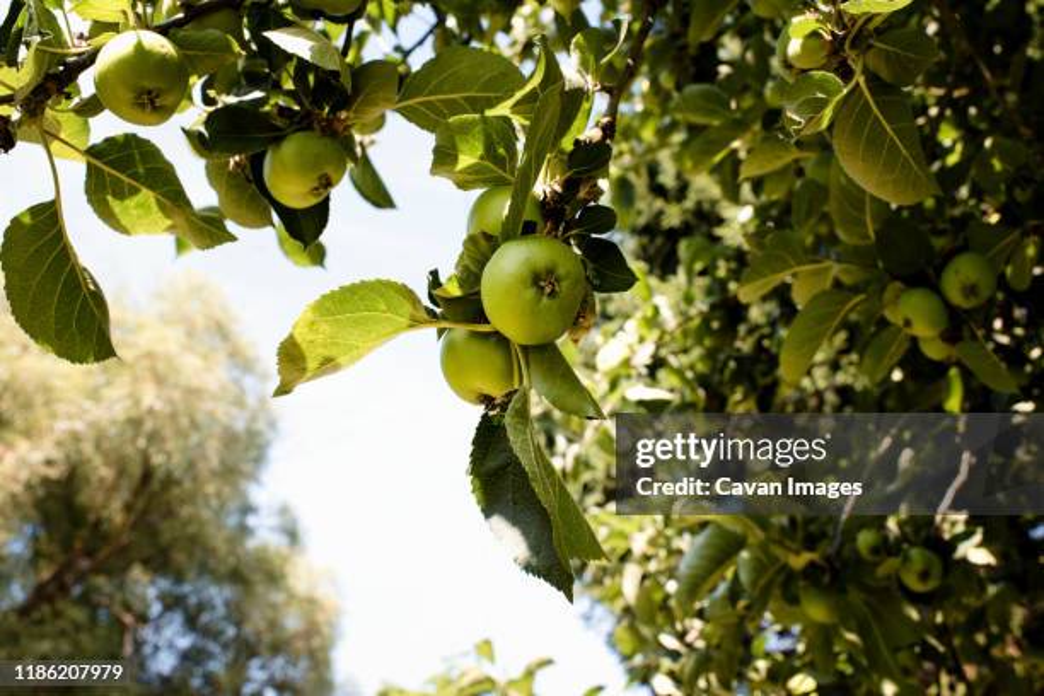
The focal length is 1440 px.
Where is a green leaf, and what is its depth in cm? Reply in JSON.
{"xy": [514, 507], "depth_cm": 72.7}
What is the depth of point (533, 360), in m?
0.709
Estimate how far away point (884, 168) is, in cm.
94.8
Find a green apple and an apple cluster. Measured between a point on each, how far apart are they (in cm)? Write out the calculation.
Green apple: pixel (533, 289), depth ≈ 67.4 cm
Apple cluster: pixel (512, 301), depth ≈ 67.4 cm
Offset in the image plane ≈ 1.1 cm
Depth offset = 67.4 − 67.4 = 0.0 cm
Total distance = √(offset in the image plane² + depth offset²) = √(1.1² + 0.0²) = 1.1 cm
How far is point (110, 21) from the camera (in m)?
0.820
